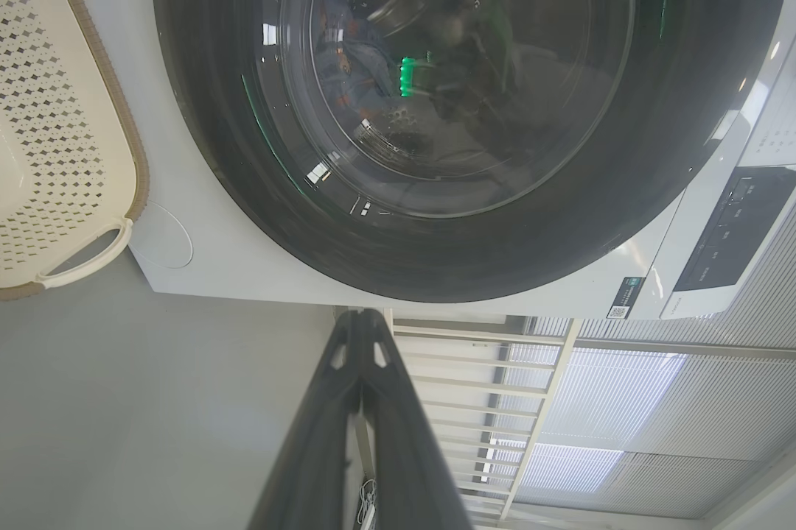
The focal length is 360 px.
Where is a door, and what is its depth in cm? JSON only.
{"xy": [487, 249], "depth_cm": 36.6}
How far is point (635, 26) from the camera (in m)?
0.270
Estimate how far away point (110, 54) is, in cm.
35.0
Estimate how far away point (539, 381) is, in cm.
148.3
